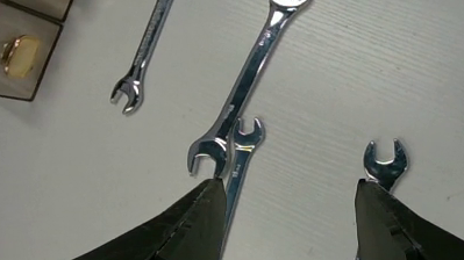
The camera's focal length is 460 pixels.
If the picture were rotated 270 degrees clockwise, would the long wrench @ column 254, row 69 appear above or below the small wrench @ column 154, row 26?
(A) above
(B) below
(A)
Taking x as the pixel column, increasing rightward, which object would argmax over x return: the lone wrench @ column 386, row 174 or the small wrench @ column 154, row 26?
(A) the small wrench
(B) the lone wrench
(B)
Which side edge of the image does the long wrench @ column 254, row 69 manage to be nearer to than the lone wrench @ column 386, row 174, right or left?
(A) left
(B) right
(A)
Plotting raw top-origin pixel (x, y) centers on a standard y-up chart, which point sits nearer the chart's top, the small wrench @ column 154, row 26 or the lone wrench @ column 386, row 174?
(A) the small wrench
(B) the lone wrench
(B)
